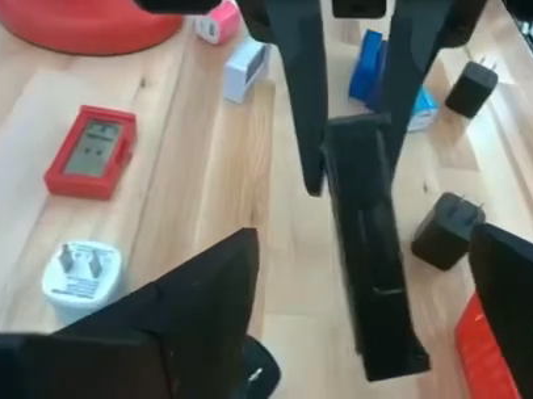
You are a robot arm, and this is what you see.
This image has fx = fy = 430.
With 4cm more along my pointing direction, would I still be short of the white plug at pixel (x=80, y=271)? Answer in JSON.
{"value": true}
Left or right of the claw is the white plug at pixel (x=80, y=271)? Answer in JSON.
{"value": "left"}
